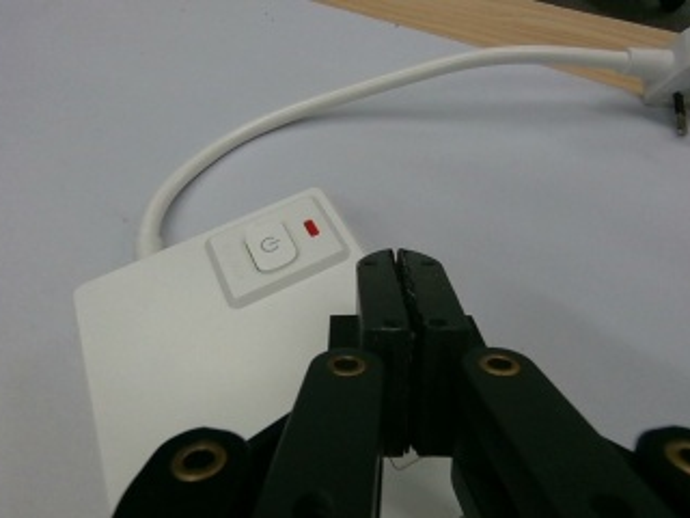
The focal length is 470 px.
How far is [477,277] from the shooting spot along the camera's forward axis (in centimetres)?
16.1

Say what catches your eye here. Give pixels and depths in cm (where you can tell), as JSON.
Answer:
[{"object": "power button", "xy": [268, 253], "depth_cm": 14.1}, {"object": "red indicator", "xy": [311, 227], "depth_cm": 14.6}, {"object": "white cord", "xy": [352, 91]}]

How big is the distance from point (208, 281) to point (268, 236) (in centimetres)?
2.2

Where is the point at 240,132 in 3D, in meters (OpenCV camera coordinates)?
(-0.046, -0.055, 0.207)

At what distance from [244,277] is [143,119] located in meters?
0.13

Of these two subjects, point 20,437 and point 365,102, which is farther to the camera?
point 365,102

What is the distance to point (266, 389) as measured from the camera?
0.12m

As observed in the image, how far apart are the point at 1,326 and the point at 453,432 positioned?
6.54 inches

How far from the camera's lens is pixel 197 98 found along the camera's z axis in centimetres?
23.3

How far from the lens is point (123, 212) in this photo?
0.635 feet

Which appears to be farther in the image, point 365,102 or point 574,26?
point 574,26

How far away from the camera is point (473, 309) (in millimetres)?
154

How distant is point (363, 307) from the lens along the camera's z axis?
8.5cm

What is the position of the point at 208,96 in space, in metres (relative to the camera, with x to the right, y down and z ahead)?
(-0.068, -0.081, 0.234)

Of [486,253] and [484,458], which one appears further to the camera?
[486,253]

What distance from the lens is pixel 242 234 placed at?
5.80 inches

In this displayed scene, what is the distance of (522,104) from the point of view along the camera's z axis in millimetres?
210

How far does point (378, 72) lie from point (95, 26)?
0.18 metres
